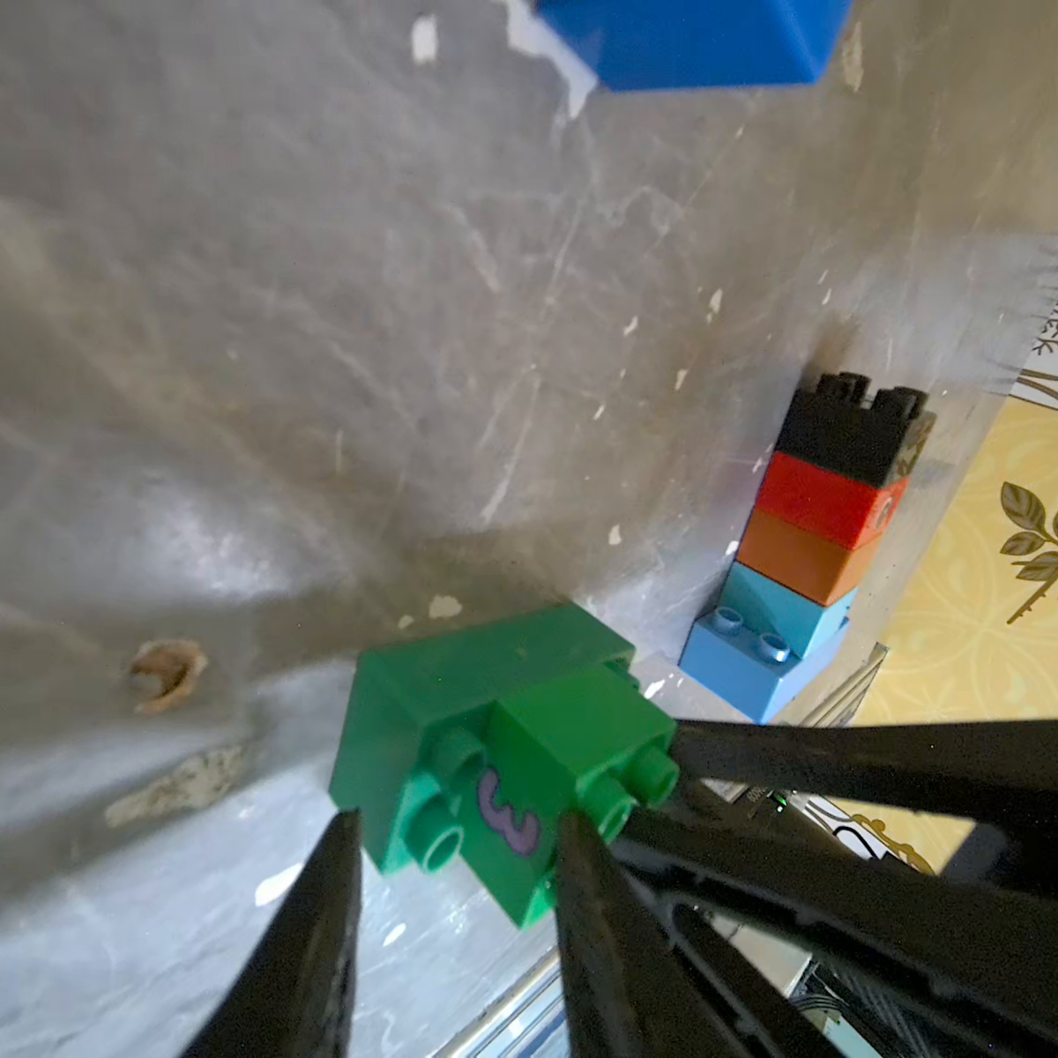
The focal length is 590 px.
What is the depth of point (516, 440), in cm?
10.9
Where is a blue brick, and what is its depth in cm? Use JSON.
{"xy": [776, 611], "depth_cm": 19.9}
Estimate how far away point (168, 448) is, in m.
0.069
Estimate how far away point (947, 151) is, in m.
0.190
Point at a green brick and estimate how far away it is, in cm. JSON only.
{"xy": [511, 703], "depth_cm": 10.5}
